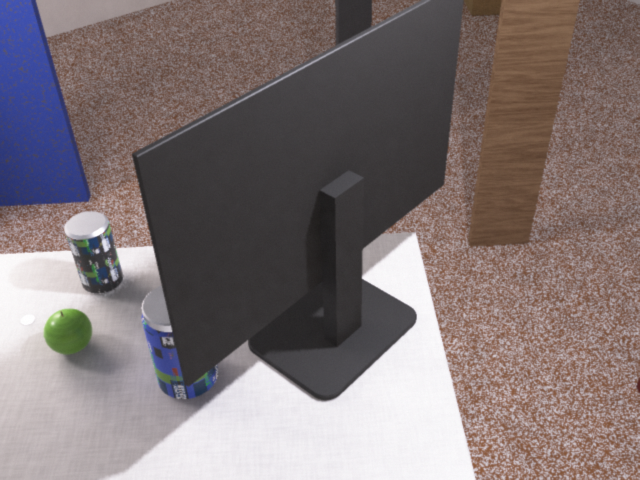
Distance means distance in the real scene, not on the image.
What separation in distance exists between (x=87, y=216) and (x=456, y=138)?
2.010 metres

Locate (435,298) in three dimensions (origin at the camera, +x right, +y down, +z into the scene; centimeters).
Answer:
(34.9, 17.7, 221.0)

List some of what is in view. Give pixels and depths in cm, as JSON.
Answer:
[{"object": "monitor", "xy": [298, 202], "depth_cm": 87.2}]

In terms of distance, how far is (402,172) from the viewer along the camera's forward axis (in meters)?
1.035

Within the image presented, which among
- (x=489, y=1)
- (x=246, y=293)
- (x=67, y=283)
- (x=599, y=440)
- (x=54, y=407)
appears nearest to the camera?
(x=246, y=293)

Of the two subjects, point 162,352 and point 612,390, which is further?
point 612,390

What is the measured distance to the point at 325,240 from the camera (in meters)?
0.938

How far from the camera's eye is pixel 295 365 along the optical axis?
1031 mm

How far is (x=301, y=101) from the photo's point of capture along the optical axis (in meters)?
0.795

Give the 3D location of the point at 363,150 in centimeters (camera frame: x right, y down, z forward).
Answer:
(5.6, -11.4, 93.2)

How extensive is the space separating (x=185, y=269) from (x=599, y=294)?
1.749 m

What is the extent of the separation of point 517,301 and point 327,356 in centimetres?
128.9

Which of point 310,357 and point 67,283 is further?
point 67,283

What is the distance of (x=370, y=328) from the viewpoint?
1.081 meters

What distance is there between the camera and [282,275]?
913mm

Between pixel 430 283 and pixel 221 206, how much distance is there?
1566mm

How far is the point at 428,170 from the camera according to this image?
3.588 feet

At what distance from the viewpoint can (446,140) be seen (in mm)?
1097
